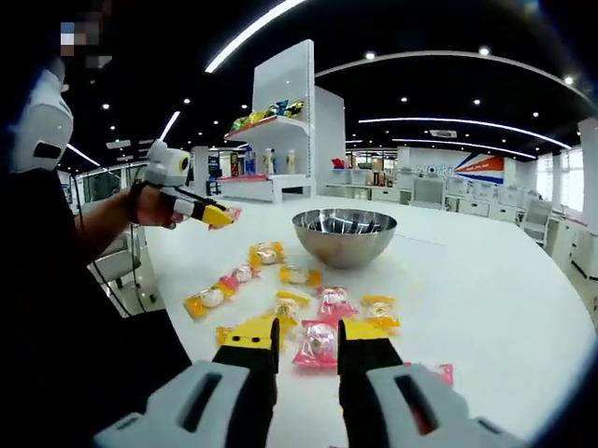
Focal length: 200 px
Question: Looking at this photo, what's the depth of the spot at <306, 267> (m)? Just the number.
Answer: 0.371

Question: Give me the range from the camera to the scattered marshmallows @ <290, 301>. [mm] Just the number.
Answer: 242

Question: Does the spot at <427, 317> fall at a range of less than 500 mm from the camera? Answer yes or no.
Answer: yes

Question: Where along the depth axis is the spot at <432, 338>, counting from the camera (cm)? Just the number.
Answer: 17.0

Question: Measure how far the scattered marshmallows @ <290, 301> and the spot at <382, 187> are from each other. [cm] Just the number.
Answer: 251.7

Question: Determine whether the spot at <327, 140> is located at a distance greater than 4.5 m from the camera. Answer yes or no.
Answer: no

